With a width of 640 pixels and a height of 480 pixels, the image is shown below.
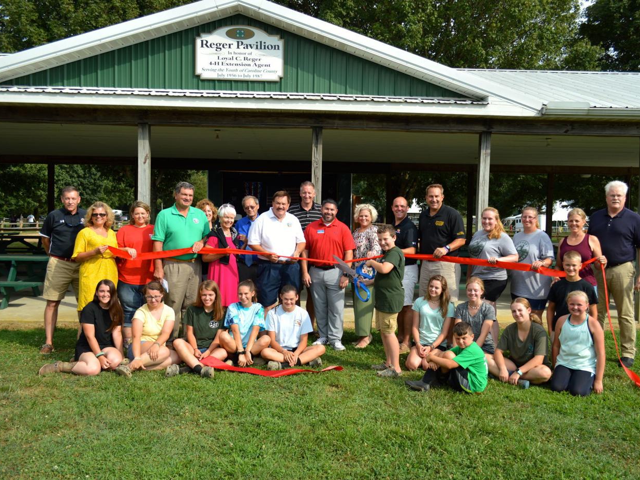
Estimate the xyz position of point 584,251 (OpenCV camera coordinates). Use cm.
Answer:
(271, 12, 521)

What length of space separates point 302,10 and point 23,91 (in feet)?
64.3

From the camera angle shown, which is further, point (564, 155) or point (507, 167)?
point (507, 167)

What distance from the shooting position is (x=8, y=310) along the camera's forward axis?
26.3 feet

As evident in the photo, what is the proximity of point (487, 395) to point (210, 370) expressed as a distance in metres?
2.51

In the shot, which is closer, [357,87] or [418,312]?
[418,312]

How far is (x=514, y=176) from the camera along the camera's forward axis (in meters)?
22.8

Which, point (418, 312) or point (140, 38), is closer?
point (418, 312)

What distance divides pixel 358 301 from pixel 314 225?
1049mm

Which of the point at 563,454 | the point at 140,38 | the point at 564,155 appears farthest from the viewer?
the point at 564,155

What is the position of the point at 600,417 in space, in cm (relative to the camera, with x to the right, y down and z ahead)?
(220, 139, 398)

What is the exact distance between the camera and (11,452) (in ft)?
11.1

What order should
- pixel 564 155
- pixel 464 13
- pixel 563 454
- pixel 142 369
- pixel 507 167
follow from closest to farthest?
pixel 563 454
pixel 142 369
pixel 564 155
pixel 507 167
pixel 464 13

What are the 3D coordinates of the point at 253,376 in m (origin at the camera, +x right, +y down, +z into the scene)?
(-0.63, 1.30, 4.92)

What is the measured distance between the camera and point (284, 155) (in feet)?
43.1

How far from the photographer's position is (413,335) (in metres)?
5.34

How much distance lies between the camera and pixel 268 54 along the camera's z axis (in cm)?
730

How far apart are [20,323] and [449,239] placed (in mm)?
5975

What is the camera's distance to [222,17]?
726 cm

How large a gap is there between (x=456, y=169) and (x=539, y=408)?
11391mm

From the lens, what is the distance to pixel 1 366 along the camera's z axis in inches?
205

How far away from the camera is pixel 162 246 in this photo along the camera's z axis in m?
5.51

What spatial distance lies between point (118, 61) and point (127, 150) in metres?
5.56
